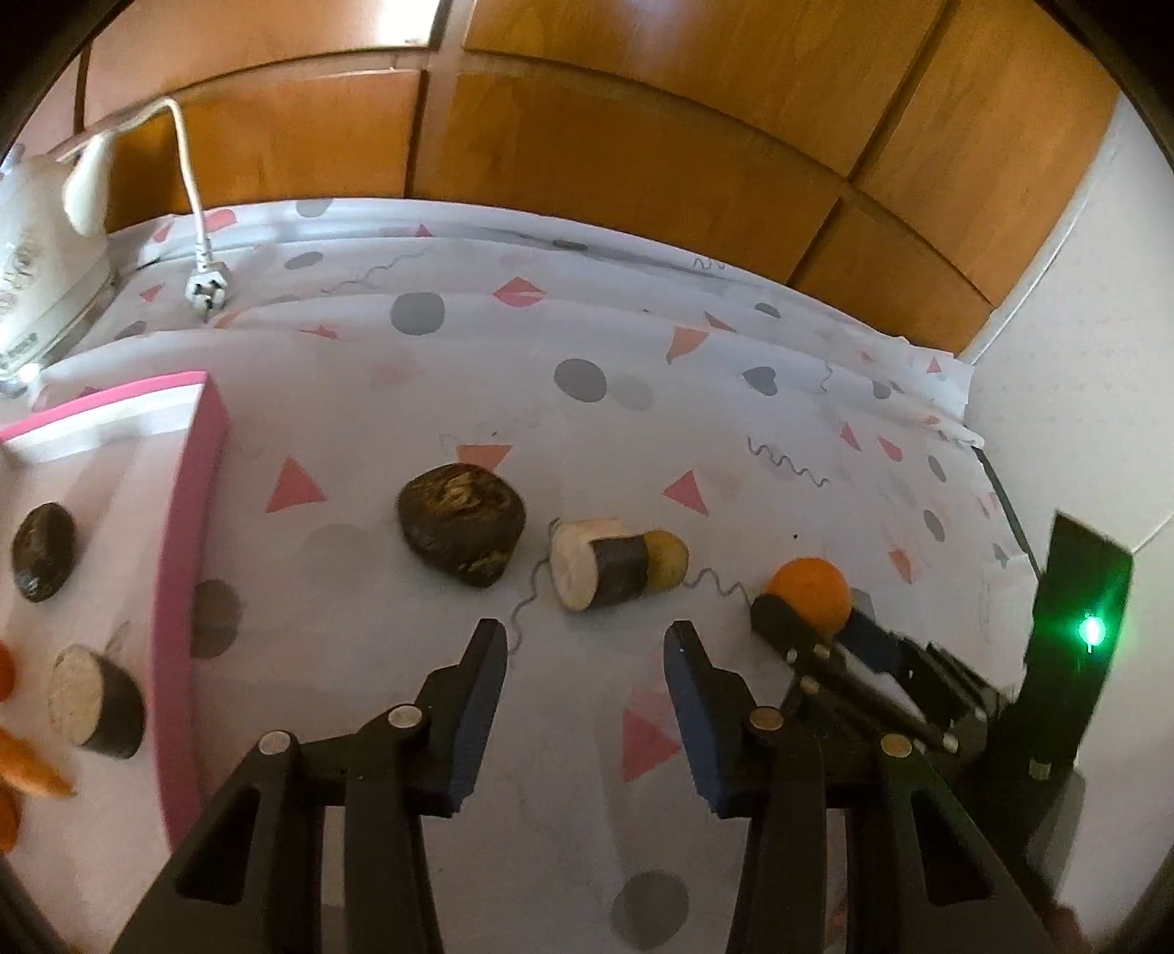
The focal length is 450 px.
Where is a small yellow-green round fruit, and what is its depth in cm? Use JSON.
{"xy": [666, 562], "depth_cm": 16.9}
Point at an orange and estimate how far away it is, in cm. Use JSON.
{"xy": [811, 595], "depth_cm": 17.1}
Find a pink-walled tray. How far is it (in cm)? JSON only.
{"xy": [195, 514], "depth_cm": 12.2}
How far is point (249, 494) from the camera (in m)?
0.14
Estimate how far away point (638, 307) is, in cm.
30.0
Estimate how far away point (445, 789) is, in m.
0.06
